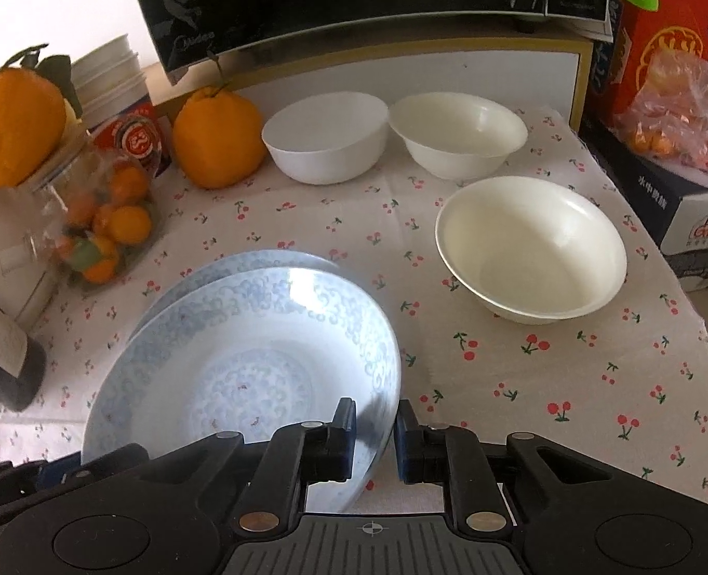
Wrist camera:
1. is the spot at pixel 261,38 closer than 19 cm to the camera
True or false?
False.
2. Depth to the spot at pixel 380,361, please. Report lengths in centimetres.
15.7 cm.
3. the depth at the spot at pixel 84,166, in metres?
0.257 m.
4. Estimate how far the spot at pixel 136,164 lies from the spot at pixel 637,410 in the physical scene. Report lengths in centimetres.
42.9 cm.
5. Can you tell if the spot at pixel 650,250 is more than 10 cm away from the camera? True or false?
True.
